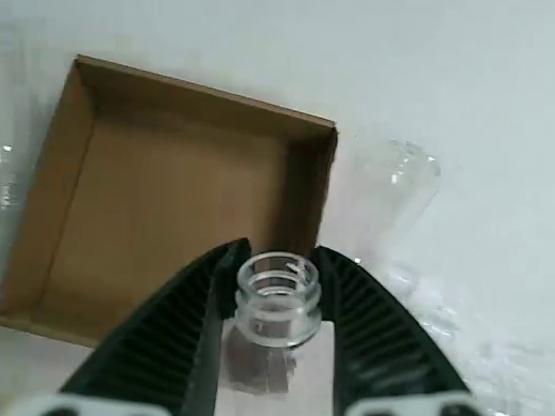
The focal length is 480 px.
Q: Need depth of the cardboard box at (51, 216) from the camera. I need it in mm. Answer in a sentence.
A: It's 302 mm away.
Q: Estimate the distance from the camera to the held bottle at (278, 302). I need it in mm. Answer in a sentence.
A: Its depth is about 123 mm.
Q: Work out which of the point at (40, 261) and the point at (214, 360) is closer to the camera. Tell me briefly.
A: Should be the point at (214, 360).
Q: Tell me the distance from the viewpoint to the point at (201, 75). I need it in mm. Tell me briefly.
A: Estimated at 346 mm.
